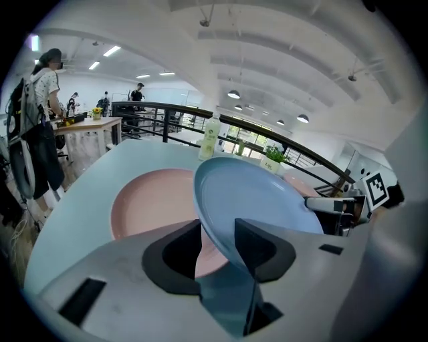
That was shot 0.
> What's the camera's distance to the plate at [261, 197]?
Estimated at 17 centimeters.
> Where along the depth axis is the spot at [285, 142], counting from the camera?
It's 89 centimeters away.
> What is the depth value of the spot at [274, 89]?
I'd estimate 366 centimeters.
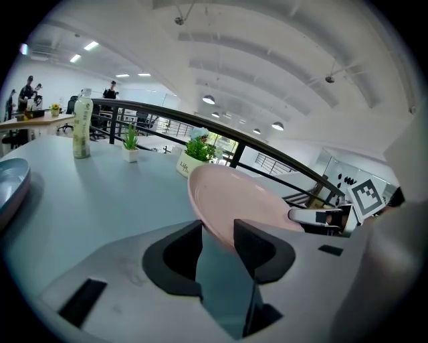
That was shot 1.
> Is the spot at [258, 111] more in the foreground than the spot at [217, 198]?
No.
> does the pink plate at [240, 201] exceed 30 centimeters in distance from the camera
No.
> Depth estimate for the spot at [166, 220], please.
17 centimeters or so.
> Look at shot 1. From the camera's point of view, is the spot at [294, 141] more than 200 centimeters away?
Yes.
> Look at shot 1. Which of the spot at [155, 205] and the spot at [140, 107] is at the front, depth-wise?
The spot at [155, 205] sits closer.
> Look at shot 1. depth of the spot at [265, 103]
411 centimeters.
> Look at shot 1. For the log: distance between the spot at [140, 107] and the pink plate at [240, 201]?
About 112 centimeters, straight-line.
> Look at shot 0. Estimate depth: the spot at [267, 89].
It's about 389 centimeters away.
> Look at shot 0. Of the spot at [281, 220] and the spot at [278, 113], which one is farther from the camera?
Looks like the spot at [278, 113].
